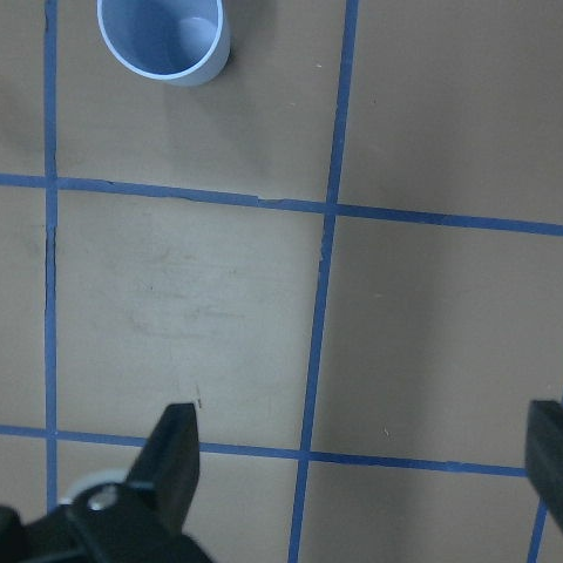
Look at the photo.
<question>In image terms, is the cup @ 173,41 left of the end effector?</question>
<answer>yes</answer>
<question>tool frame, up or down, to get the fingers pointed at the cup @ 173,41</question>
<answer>It's up.</answer>
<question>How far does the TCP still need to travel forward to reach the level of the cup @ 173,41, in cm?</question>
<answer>31.8 cm or so.</answer>
